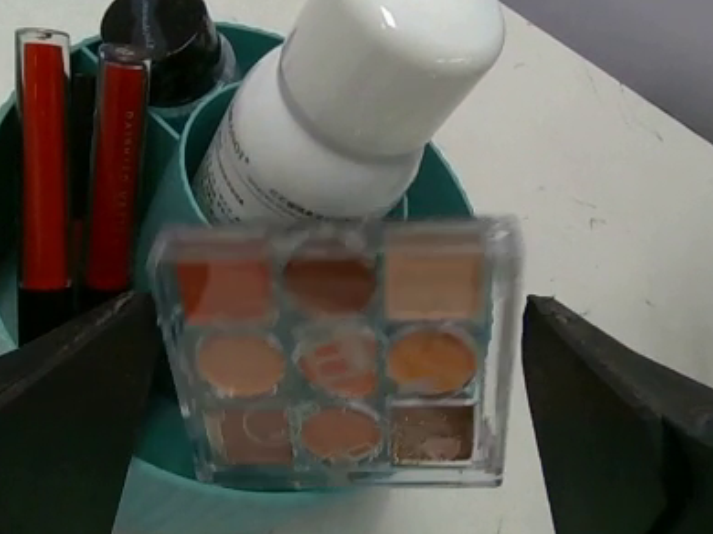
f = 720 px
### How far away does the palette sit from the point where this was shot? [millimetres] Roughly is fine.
138

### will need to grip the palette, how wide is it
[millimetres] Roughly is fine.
68

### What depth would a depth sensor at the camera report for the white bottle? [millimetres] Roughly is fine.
136

